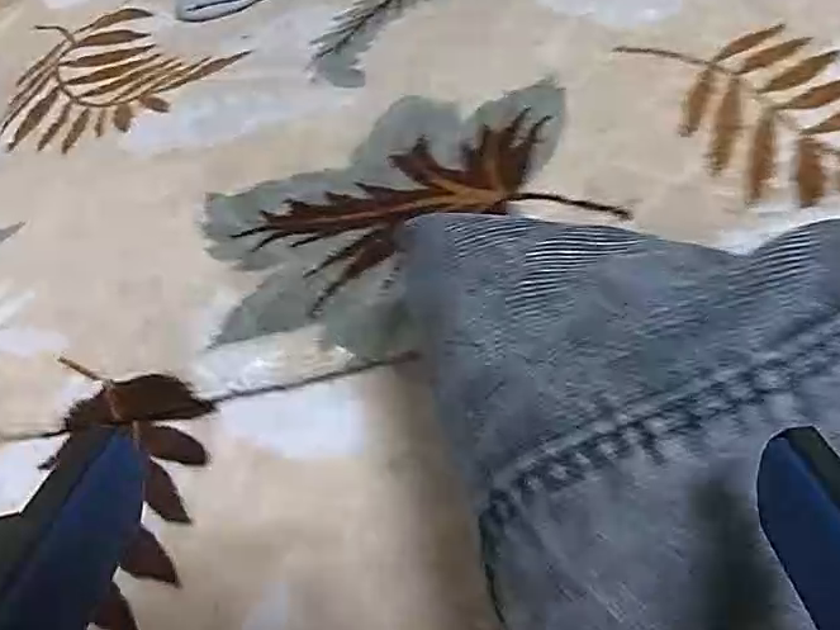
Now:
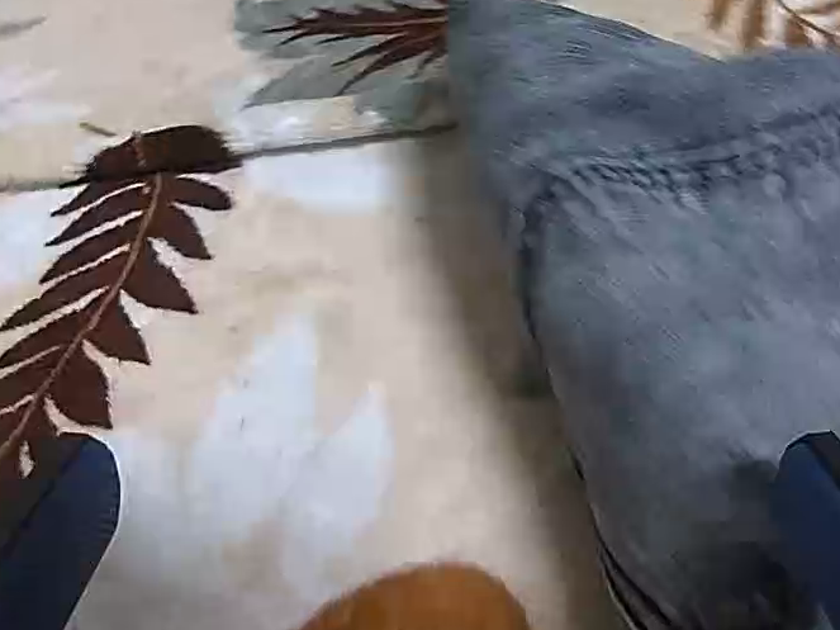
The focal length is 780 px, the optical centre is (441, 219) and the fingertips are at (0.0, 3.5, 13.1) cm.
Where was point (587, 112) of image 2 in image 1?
[542, 370]
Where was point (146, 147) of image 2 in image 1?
[118, 398]
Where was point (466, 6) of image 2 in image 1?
[415, 228]
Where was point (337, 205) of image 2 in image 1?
[313, 452]
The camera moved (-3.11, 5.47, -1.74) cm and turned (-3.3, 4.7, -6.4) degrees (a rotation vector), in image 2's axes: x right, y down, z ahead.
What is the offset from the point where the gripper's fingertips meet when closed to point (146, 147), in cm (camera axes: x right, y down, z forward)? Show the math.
Same point in image 1: (118, 398)
Lens distortion: too large to triangulate
Depth by eye ≈ 24.2 cm
Right of the camera ≈ -9.7 cm
Down from the camera ≈ -2.3 cm
From the fingertips = (right, down, depth) − fingertips = (-9.7, -2.3, 24.2) − (0.0, 3.5, 13.1) = (-9.7, -5.8, 11.1) cm
Between the fingers? no
